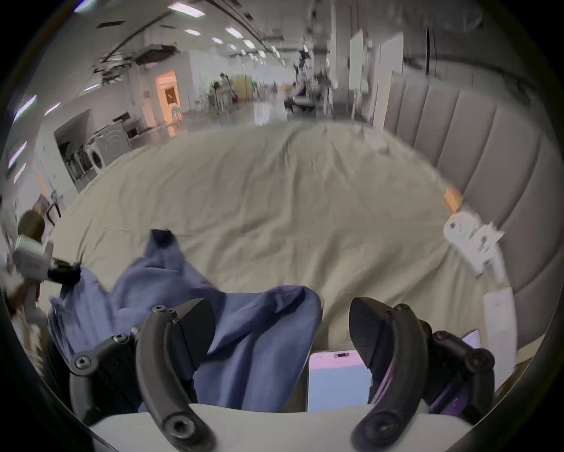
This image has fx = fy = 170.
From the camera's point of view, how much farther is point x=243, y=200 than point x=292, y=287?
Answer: 12.3 centimeters
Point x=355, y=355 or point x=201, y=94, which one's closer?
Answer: point x=355, y=355
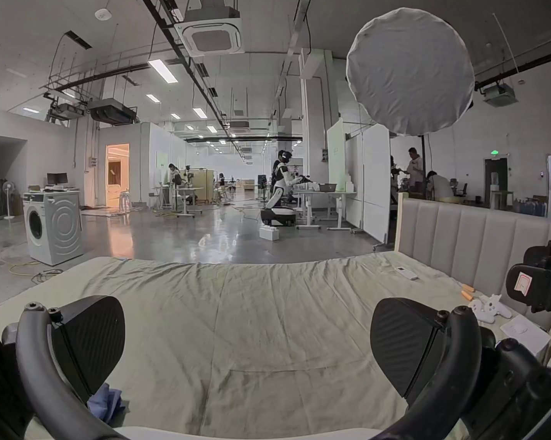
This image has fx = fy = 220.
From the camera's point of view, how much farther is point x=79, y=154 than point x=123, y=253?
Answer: 251.4 centimeters
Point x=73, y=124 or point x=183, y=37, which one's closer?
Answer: point x=183, y=37
